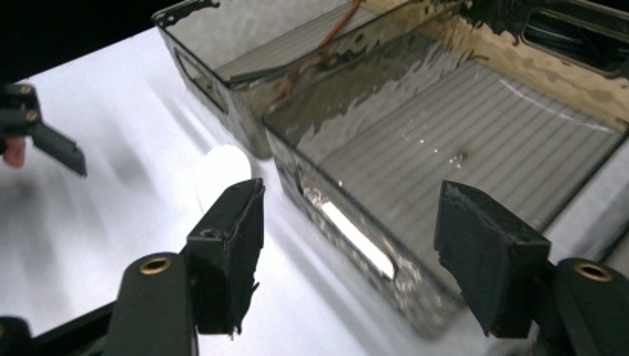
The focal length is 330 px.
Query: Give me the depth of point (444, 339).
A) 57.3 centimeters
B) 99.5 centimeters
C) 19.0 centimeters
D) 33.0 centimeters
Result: C
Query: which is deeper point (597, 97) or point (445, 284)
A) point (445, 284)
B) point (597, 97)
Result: B
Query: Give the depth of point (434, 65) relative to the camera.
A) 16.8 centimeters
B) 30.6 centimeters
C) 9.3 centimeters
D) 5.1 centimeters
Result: B
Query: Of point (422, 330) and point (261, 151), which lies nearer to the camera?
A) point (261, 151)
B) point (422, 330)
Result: B
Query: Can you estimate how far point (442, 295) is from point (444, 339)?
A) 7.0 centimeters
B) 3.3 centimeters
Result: A
